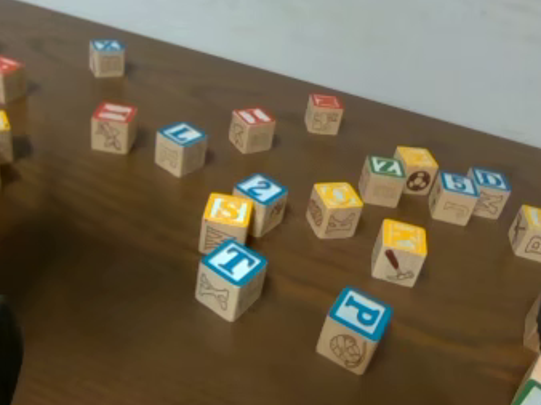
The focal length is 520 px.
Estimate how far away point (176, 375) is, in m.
0.27
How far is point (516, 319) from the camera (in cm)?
35.3
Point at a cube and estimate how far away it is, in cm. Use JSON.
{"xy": [258, 188], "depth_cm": 37.3}
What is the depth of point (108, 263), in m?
0.33
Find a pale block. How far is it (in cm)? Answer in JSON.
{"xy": [540, 234], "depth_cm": 40.3}
